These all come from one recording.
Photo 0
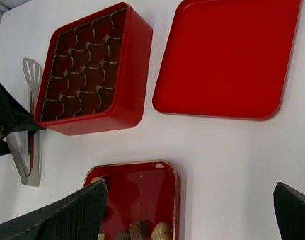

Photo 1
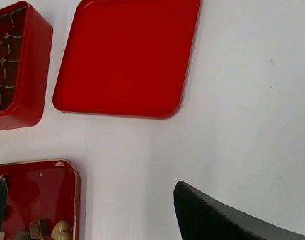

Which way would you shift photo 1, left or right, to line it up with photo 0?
right
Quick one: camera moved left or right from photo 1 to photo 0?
left
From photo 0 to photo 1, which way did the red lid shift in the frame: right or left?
left
